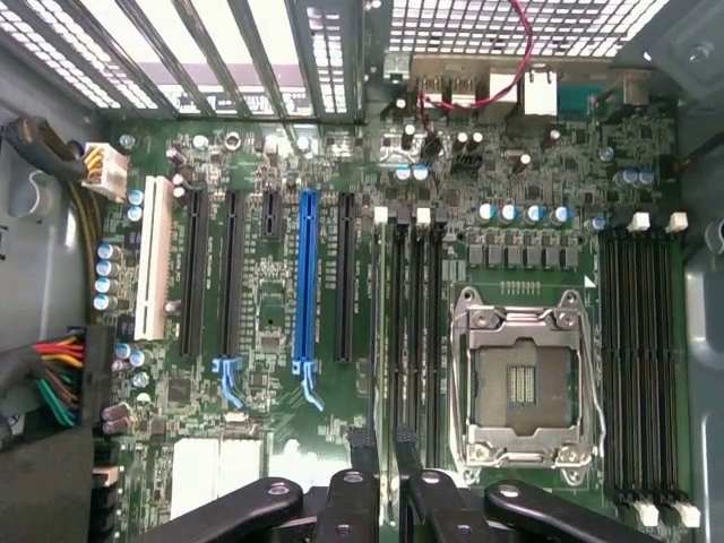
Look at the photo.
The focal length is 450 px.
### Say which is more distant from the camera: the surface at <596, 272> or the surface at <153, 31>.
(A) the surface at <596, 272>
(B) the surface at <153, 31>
A

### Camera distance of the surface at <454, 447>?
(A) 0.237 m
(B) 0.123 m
A

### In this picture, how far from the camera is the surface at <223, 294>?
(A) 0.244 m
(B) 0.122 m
A

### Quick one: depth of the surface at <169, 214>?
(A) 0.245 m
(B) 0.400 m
A

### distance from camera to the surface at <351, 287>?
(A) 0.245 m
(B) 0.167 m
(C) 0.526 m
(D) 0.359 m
A

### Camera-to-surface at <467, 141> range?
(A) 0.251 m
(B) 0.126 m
A

